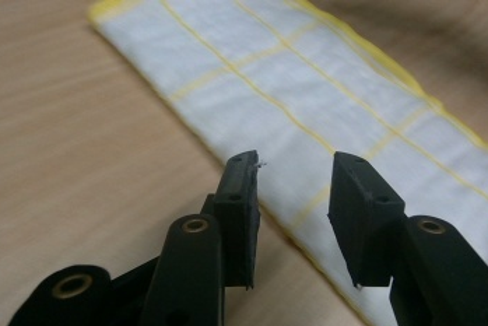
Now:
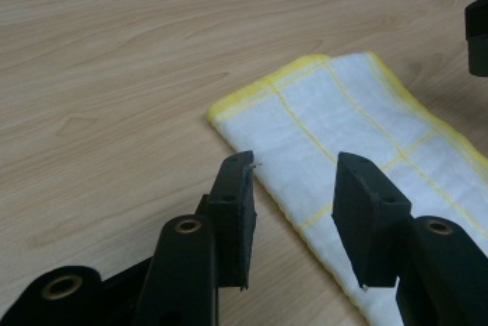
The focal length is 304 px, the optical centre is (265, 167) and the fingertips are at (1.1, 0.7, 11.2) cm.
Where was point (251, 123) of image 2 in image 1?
[131, 22]
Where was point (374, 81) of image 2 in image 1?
out of view
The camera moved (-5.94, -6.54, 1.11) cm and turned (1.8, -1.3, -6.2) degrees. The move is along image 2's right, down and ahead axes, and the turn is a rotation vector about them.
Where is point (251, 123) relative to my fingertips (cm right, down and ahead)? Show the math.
In image 1: (131, 22)
Lens distortion: small
Without the rotation = (131, 22) rotated by (-1.8, 1.3, 6.2) degrees = (157, 22)
Parallax in y = 22 - 123 = -101 px
Pixels from centre = 22 - 167 = -145 px
Depth = (focal length * move down - pixels from centre * move ahead) / parallax = (304 * (-6.54) - (-145) * 1.11) / (-101) = (-1988.16 - (-160.95)) / (-101) = -1827.21 / (-101) = 18.1 cm
Right of the camera = (x - centre x) * depth / focal length = (251 - 265) * 18.1 / 304 = -0.8 cm
Down from the camera = (y - centre y) * depth / focal length = (123 - 167) * 18.1 / 304 = -2.6 cm
From the fingertips = (right, down, depth) - fingertips = (-0.8, -2.6, 18.1) - (1.1, 0.7, 11.2) = (-1.9, -3.3, 6.9) cm
Is that point where the fingertips would close? no
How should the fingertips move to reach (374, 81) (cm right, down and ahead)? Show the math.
In image 1: out of view, so can't triangulate
Estimated depth ≈ 21.7 cm
Right of the camera = (x - centre x) * depth / focal length = (374 - 265) * 21.7 / 304 = 7.8 cm
Down from the camera = (y - centre y) * depth / focal length = (81 - 167) * 21.7 / 304 = -6.1 cm
From the fingertips = (right, down, depth) - fingertips = (7.8, -6.1, 21.7) - (1.1, 0.7, 11.2) = (6.7, -6.8, 10.5) cm
Is that point where the fingertips would close? no
